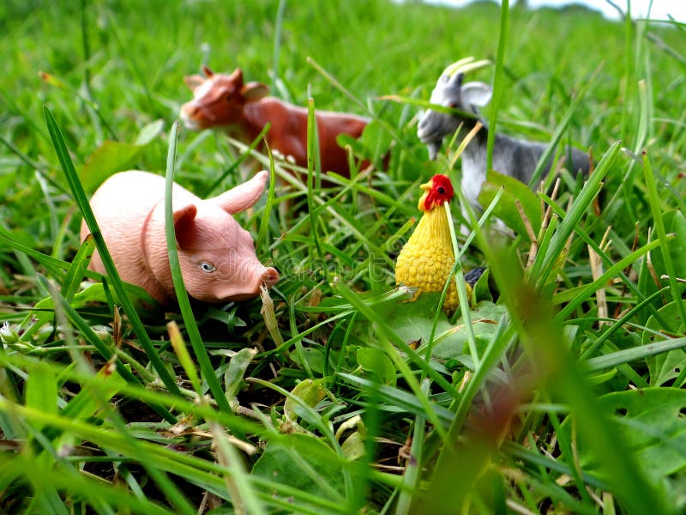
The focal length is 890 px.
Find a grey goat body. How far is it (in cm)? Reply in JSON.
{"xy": [475, 152], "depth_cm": 28.4}
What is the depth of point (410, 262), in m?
0.230
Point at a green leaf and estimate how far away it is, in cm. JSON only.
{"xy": [445, 330], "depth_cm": 21.8}
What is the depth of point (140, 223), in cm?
24.1
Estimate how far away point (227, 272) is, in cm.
23.4
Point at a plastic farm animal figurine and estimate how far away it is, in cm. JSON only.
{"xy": [195, 238], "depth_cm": 23.7}
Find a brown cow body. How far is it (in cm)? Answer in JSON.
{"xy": [261, 112], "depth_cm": 33.8}
